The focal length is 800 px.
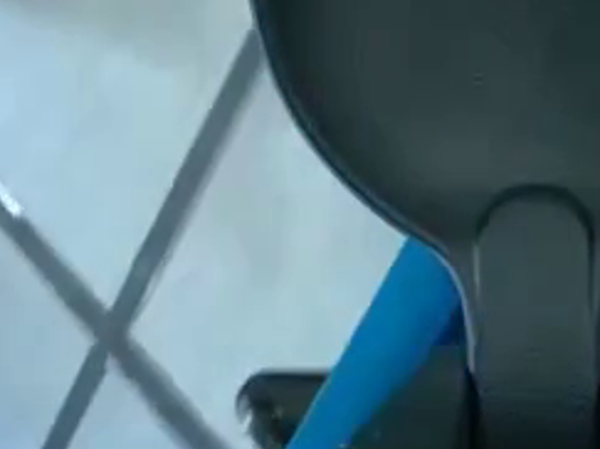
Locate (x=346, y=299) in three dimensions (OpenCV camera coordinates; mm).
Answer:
(88, 134, 1430)

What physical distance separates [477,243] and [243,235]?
5.023 ft

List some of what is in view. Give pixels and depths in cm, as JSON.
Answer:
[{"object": "black spoon", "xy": [529, 16], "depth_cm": 10.3}]

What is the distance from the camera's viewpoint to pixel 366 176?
0.345ft

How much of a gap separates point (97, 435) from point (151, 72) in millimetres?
810

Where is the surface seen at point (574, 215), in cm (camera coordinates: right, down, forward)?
(3.4, -0.1, 9.4)

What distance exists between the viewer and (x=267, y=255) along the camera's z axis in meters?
1.569

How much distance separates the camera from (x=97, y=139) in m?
1.987

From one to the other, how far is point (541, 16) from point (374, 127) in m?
0.027

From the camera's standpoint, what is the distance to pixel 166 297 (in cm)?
174.8

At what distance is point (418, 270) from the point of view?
0.954ft

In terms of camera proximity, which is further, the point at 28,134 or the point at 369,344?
the point at 28,134

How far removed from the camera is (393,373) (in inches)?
12.35

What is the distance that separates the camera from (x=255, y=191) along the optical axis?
1611mm

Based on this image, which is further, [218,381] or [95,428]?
[95,428]

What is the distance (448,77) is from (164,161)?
1740 mm

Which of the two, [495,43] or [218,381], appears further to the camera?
[218,381]

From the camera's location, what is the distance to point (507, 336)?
91 mm
